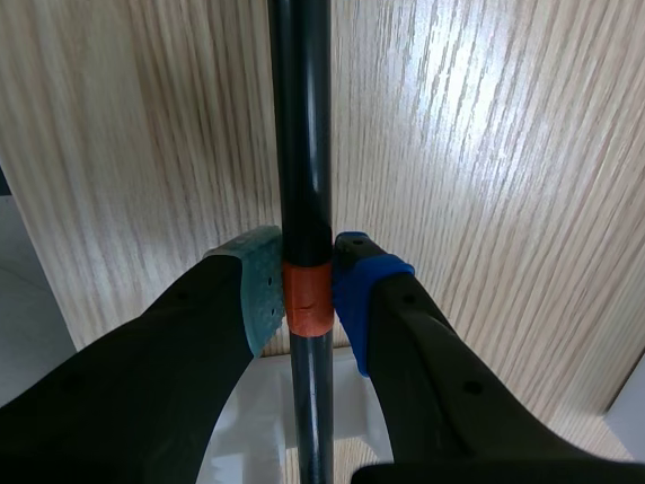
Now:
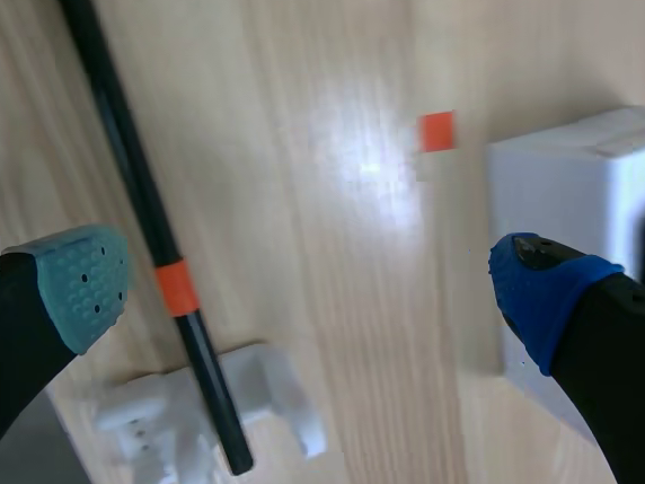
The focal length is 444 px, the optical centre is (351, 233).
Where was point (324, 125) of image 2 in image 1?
[574, 80]
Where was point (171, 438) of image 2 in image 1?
[238, 466]
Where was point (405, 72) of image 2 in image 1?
out of view
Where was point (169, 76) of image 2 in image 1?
out of view
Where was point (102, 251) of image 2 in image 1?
on the gripper
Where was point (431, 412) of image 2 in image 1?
hidden
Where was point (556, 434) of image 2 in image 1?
hidden
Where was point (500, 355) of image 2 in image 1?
[610, 398]
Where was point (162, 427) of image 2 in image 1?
[228, 447]
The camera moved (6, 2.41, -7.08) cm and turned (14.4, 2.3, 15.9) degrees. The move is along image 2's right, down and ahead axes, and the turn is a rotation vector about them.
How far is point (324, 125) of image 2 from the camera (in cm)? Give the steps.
Same point in image 1: (574, 80)
Lens distortion: small
With the camera's turn undone = (574, 80) rotated by (-14.4, -2.3, -15.9) degrees = (507, 150)
Disparity in x = 507 - 324 = 183 px
Pixels from centre = 507 - 351 = 156 px
Depth = (focal length * move right - pixels from centre * move ahead) / disparity = (444 * 6 - 156 * (-7.08)) / 183 = (2664 - (-1104.48)) / 183 = 3768.48 / 183 = 20.6 cm
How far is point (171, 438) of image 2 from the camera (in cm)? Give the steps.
Same point in image 1: (238, 466)
Lens distortion: small
With the camera's turn undone = (238, 466) rotated by (-14.4, -2.3, -15.9) degrees = (295, 668)
Disparity in y = 668 - 438 = 230 px
Pixels from centre = 668 - 233 = 435 px
Depth = (focal length * move down - pixels from centre * move ahead) / disparity = (444 * 2.41 - 435 * (-7.08)) / 230 = (1070.04 - (-3079.8)) / 230 = 4149.84 / 230 = 18.0 cm
